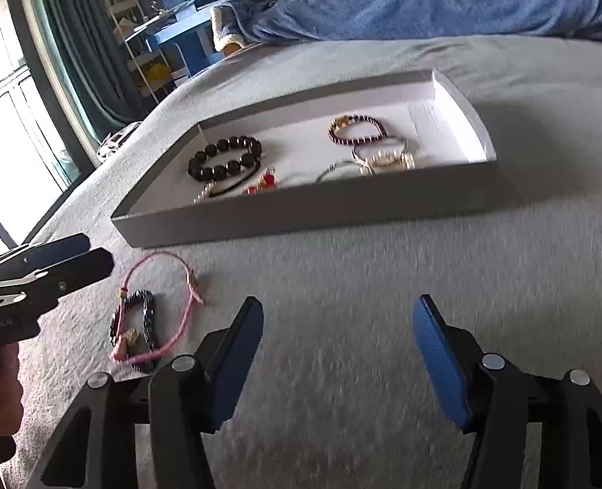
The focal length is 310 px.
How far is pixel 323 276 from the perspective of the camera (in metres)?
0.169

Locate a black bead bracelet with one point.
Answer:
[224, 157]

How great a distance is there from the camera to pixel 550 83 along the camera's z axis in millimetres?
266

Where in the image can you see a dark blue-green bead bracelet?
(146, 325)

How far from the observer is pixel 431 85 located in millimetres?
271

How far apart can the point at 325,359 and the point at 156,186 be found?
24.9 centimetres

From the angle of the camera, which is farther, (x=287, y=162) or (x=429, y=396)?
(x=287, y=162)

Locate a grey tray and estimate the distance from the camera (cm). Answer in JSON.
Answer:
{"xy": [309, 212], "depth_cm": 18.5}

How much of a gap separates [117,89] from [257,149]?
6.677 ft

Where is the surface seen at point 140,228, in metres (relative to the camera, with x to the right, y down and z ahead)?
(-0.130, -0.011, 0.226)

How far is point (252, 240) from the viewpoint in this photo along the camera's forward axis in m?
0.209

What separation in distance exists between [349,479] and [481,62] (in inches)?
20.89

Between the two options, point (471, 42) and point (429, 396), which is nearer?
point (429, 396)

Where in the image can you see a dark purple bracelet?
[357, 130]

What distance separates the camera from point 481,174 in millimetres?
142

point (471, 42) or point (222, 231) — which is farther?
point (471, 42)

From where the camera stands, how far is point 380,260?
6.45 inches

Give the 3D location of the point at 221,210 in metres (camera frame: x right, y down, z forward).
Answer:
(-0.051, -0.021, 0.195)

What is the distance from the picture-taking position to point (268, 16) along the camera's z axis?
823mm

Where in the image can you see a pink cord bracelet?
(173,300)

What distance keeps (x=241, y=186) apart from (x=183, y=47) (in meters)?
1.874

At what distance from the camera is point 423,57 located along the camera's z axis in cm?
42.6
